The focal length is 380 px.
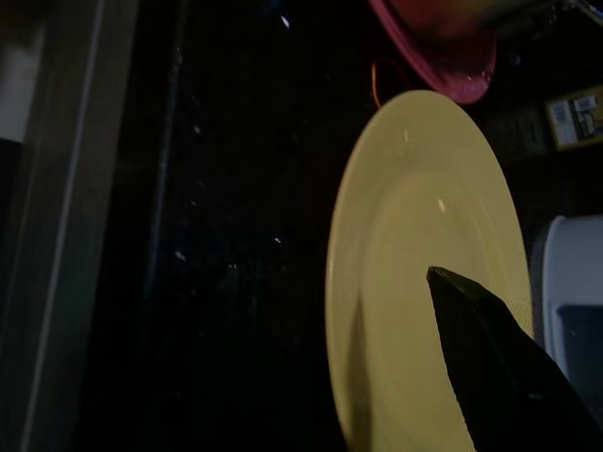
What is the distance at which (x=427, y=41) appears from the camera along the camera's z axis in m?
0.224

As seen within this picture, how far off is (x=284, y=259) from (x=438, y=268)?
0.058 metres

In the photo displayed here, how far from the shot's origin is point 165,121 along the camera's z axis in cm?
12.0

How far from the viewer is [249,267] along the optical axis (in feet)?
0.428

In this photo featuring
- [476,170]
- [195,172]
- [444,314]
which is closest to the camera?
[444,314]

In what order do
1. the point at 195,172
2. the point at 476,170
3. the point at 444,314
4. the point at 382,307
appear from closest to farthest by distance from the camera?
the point at 444,314
the point at 195,172
the point at 382,307
the point at 476,170

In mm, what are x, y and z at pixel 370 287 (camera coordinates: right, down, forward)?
(29, 29, 161)

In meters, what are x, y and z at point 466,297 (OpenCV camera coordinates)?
(0.037, 0.018, 0.086)

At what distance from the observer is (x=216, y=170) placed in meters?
0.129

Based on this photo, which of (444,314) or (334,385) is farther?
(334,385)

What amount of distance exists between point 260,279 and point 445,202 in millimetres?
135

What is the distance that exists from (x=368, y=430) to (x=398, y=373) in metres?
0.031

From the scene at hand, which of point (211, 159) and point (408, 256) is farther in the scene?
point (408, 256)

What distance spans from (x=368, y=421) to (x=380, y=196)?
93 mm

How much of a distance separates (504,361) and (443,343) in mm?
25

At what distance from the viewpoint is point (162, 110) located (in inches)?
4.78

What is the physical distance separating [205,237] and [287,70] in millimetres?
80

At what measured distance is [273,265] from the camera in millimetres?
138

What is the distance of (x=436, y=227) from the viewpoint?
0.697 feet

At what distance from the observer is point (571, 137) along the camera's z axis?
1.430 feet

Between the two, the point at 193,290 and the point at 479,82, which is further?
the point at 479,82

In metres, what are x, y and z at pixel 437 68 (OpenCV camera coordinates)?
(0.081, -0.090, 0.227)

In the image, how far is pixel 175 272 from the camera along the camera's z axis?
0.373 ft
